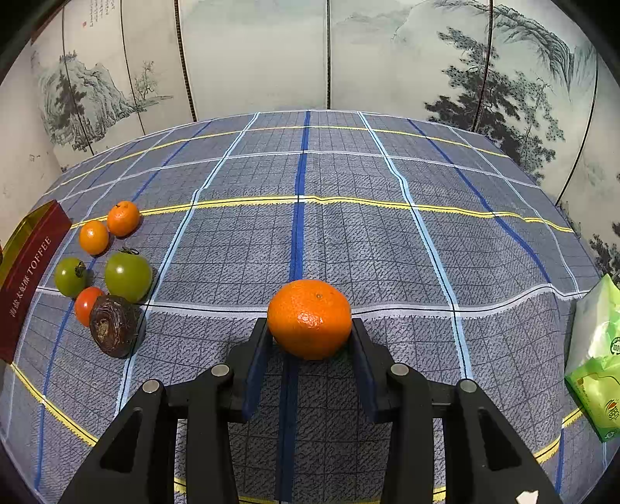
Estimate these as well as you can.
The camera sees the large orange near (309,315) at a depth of 0.100 m.
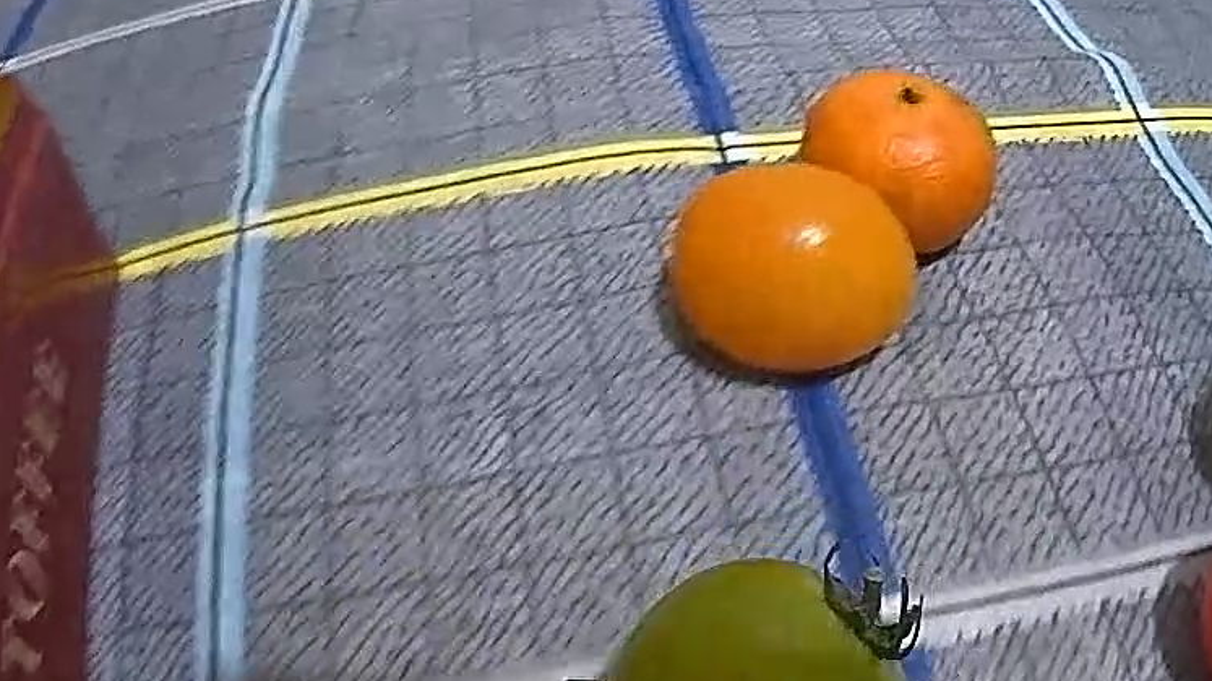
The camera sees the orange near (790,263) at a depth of 0.151 m.
